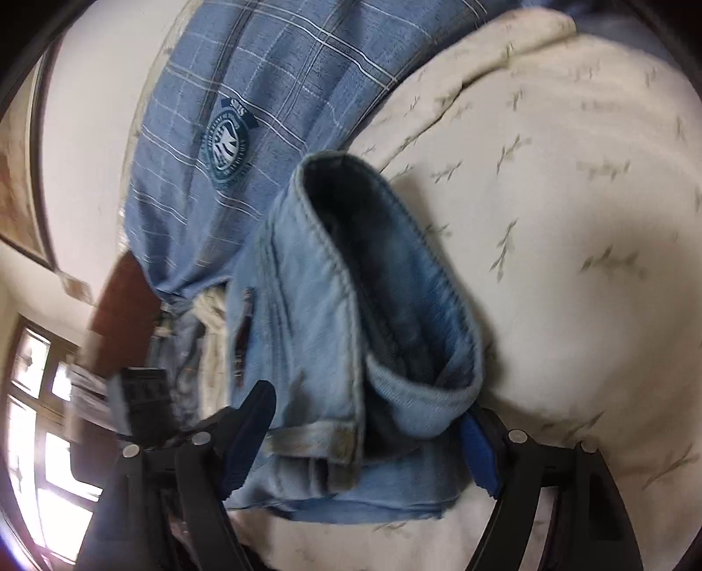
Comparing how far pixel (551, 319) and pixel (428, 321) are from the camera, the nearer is pixel (551, 319).
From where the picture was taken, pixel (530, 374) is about 86 millimetres away.
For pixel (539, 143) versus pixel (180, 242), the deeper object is pixel (180, 242).
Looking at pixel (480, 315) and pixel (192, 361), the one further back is pixel (192, 361).
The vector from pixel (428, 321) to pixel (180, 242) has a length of 660 millimetres.
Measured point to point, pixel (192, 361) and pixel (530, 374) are 638 millimetres apart.
